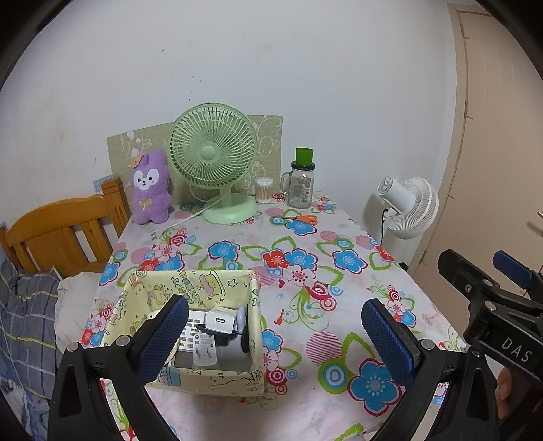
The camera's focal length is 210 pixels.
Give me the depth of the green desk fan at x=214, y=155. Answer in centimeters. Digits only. 42.1
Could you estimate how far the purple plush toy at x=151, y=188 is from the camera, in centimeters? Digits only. 51.9
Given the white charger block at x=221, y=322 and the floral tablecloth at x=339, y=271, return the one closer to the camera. white charger block
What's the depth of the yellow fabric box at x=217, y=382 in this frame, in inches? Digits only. 6.3
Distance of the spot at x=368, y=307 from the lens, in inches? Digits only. 3.9
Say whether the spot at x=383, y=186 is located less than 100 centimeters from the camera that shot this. Yes.
